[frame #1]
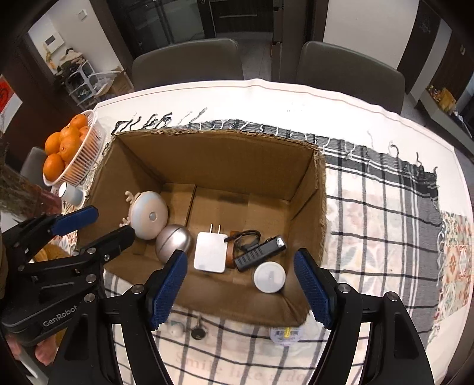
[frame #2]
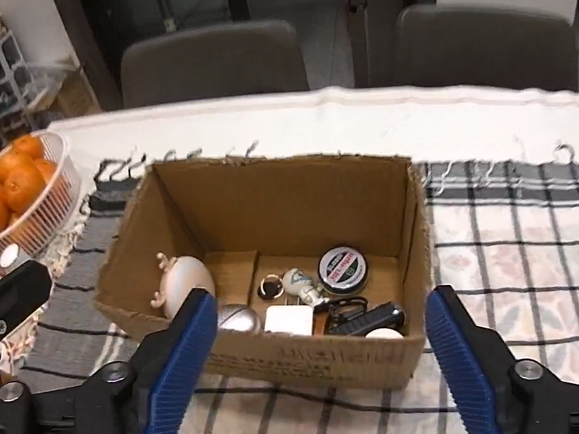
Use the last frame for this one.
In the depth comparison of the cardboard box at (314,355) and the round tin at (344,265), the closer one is the cardboard box.
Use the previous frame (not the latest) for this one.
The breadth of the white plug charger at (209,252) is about 4.4 centimeters.
